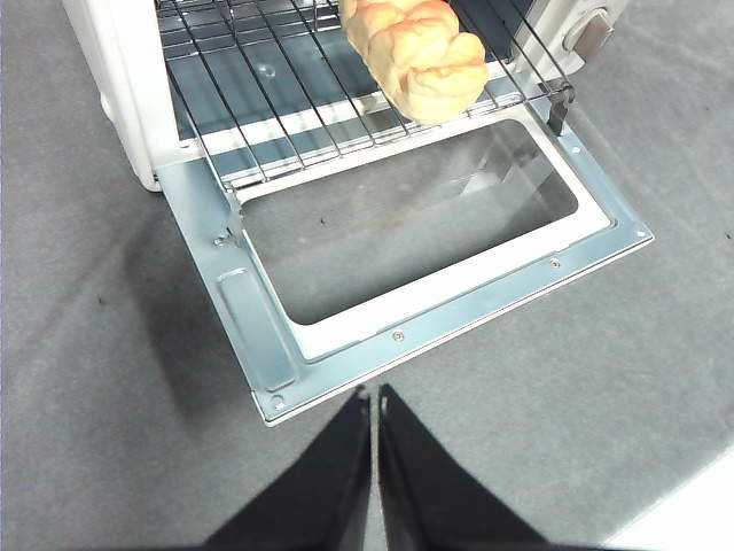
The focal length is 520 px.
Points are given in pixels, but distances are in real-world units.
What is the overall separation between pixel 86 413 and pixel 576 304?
0.320m

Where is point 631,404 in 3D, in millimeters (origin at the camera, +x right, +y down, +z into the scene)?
(173, 87, 354)

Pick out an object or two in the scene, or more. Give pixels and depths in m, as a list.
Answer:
- door (460,310): 0.309 m
- bread (420,52): 0.291 m

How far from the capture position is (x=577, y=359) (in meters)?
0.360

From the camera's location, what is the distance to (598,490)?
0.323 meters

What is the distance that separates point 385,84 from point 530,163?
0.171 metres

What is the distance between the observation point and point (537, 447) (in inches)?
12.87

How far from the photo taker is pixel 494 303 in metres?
0.314

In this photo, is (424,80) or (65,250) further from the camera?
(65,250)

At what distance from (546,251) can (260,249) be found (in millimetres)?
188

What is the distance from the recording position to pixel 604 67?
1.644 feet

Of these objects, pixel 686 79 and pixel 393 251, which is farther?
pixel 686 79

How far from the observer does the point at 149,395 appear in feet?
0.955

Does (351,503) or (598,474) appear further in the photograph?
(598,474)

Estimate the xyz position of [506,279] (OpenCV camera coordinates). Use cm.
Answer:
(8.2, 0.2, 32.5)

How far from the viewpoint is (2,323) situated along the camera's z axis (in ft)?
0.953

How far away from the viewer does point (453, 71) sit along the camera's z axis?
292 mm

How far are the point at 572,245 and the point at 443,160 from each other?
122 millimetres
